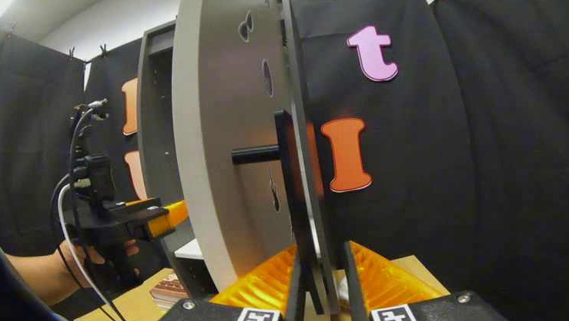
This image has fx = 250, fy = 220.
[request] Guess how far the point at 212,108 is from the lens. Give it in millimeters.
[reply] 98 mm
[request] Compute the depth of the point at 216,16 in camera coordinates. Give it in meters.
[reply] 0.101 m
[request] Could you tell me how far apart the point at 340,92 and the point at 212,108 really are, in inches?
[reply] 24.4 in
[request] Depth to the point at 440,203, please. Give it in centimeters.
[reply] 62.4 cm
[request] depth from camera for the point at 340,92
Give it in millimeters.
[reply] 659 mm
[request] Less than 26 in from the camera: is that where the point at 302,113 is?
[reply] yes
